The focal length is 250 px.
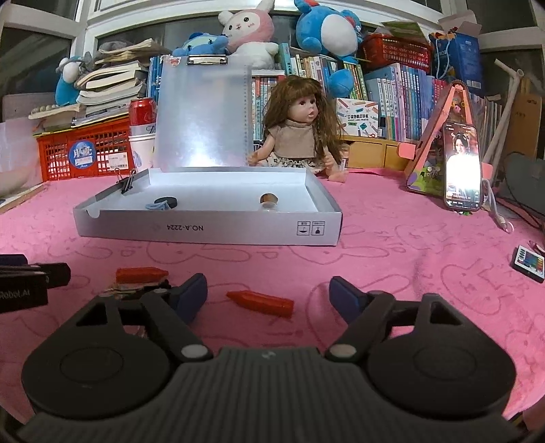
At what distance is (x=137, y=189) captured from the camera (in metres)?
0.40

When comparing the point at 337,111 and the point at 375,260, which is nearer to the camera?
the point at 375,260

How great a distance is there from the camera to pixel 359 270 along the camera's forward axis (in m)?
0.21

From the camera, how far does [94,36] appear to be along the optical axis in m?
0.60

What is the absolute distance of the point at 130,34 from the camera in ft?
2.11

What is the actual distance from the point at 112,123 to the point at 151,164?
0.546 ft

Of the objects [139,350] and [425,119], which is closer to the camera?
[139,350]

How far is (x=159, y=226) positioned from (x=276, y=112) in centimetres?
37.9

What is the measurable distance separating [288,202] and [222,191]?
11.3cm

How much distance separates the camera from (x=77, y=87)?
490 millimetres

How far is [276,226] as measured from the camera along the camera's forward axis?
0.24 meters

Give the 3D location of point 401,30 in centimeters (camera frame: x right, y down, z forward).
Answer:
(35.0, -49.7, 46.8)

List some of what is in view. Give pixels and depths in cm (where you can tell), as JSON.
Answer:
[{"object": "small remote", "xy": [530, 263]}, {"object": "lit phone", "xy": [462, 167], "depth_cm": 36.1}, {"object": "doll", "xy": [300, 136], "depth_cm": 52.6}, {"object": "clipboard", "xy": [204, 116], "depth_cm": 54.0}]

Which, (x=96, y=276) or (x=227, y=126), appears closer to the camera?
(x=96, y=276)

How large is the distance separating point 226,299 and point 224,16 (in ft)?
2.77

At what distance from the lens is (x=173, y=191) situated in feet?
1.33

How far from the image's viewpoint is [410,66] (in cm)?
57.1

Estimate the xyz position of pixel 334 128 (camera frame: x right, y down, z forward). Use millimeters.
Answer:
(146, -200, 535)
